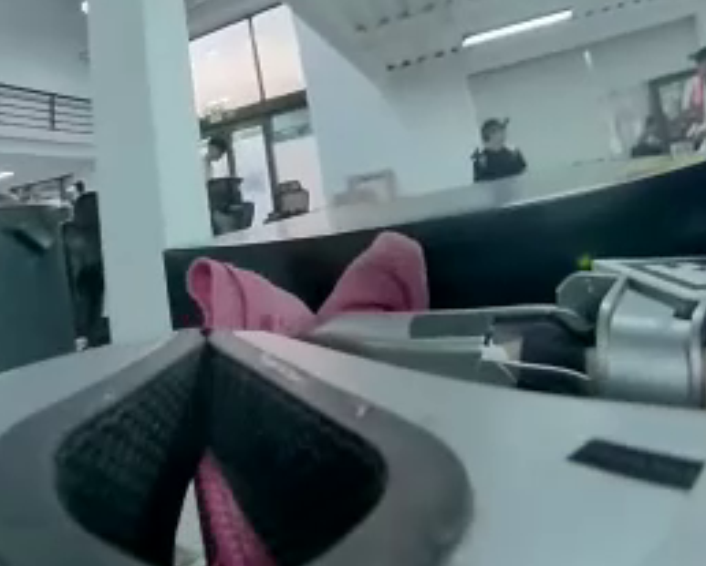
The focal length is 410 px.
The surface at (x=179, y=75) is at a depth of 99.6 cm.
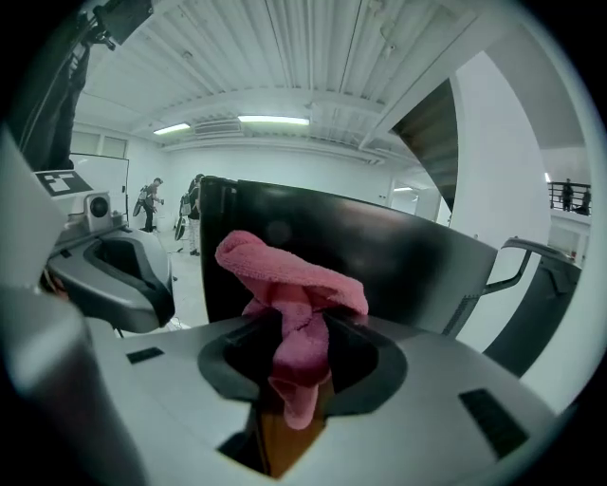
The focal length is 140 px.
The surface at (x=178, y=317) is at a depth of 118.4 cm.
